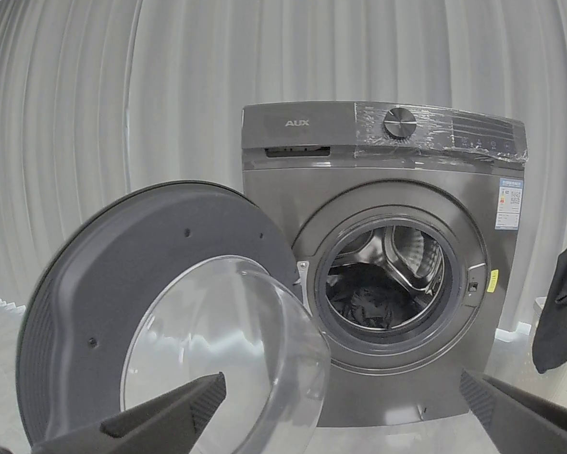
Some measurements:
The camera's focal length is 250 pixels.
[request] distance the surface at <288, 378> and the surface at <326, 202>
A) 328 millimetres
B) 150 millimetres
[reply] A) 328 millimetres
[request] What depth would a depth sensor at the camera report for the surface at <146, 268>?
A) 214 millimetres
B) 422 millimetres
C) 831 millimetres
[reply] A) 214 millimetres
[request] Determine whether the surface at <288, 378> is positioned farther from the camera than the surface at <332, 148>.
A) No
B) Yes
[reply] A) No
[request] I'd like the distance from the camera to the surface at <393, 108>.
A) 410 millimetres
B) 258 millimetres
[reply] A) 410 millimetres
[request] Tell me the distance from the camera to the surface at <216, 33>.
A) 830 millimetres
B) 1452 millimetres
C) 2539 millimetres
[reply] A) 830 millimetres
